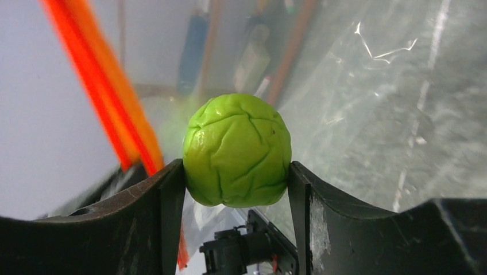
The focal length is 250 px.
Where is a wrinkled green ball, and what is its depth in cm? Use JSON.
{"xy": [237, 137], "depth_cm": 12.3}
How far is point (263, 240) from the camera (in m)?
0.522
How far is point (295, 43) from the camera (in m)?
0.451
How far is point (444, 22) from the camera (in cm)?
24.8
